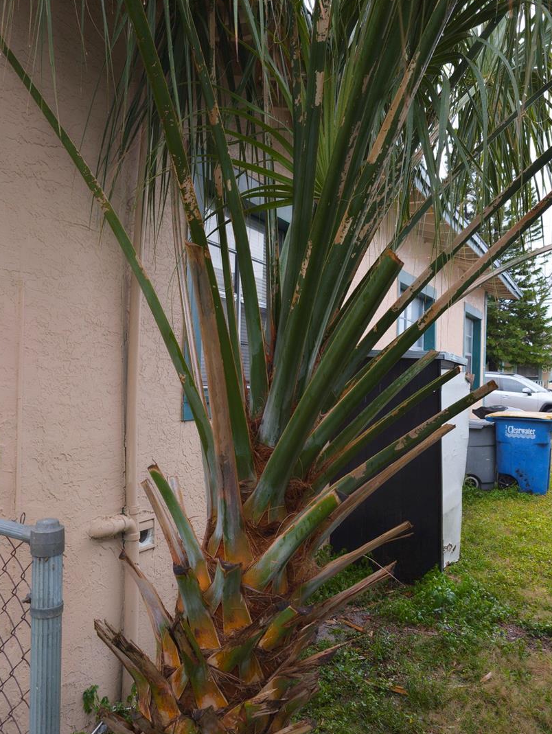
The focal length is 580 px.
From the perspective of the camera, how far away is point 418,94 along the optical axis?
224 cm

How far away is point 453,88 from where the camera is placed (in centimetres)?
225

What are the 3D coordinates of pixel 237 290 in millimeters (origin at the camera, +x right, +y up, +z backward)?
(-262, 515, -3941)

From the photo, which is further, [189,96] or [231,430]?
[189,96]

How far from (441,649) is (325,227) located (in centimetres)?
345

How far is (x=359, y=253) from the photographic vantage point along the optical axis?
1918 mm

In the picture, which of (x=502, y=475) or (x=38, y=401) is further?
(x=502, y=475)

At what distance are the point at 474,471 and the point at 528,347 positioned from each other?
23686 millimetres

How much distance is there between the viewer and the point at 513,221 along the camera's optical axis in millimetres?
3243

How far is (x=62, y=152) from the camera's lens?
8.93 ft

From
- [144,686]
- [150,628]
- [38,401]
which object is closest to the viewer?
[144,686]

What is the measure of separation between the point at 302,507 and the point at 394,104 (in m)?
1.15

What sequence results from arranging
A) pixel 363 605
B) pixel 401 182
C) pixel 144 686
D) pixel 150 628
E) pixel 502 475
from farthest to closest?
pixel 502 475, pixel 363 605, pixel 150 628, pixel 401 182, pixel 144 686

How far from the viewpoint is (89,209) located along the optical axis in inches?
113

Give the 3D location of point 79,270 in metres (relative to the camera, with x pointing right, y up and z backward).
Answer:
(-0.96, 0.47, -2.84)

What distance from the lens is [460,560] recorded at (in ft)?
18.5

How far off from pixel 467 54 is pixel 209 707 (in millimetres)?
2242

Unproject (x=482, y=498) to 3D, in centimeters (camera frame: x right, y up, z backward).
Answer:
(293, -186, -824)

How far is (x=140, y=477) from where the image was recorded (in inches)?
124

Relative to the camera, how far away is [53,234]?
271 centimetres

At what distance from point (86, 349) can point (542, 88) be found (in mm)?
2213

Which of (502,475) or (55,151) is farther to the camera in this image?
(502,475)

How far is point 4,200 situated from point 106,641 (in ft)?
6.05
